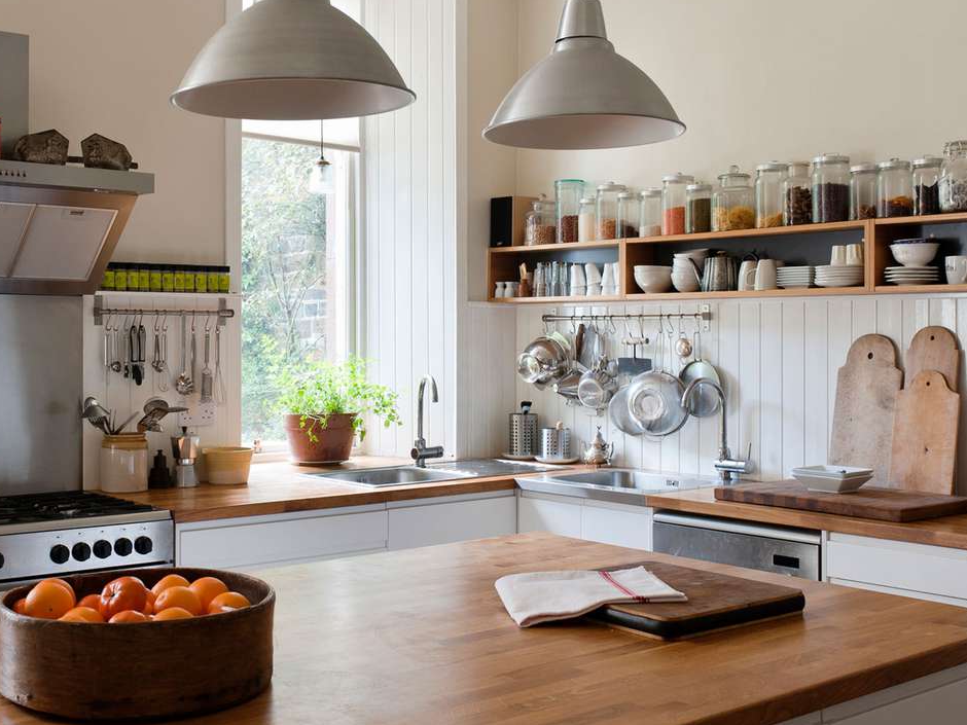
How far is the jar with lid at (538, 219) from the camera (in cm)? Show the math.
Edge pixels: (541, 198), (539, 245)
Actual size ≈ 20.8 cm
Apparent size = √((541 − 539)² + (245 − 198)²) = 47 px
Focal length ≈ 1150 px
Depth = focal length × actual size / apparent size = 1150 × 20.8 / 47 = 508.9 cm
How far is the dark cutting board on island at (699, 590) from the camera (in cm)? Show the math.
Edge pixels: (589, 617), (804, 595)
Actual size ≈ 39.5 cm
Apparent size = √((804 − 589)² + (617 − 595)²) = 216 px
Depth = focal length × actual size / apparent size = 1150 × 39.5 / 216 = 210.3 cm
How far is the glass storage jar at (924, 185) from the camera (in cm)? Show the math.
Edge pixels: (927, 156), (927, 214)
Actual size ≈ 18.7 cm
Apparent size = 214 − 156 = 58 px
Depth = focal length × actual size / apparent size = 1150 × 18.7 / 58 = 370.8 cm
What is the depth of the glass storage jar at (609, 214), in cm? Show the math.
Edge pixels: (613, 182), (605, 240)
Actual size ≈ 24.0 cm
Apparent size = √((613 − 605)² + (240 − 182)²) = 59 px
Depth = focal length × actual size / apparent size = 1150 × 24.0 / 59 = 467.8 cm
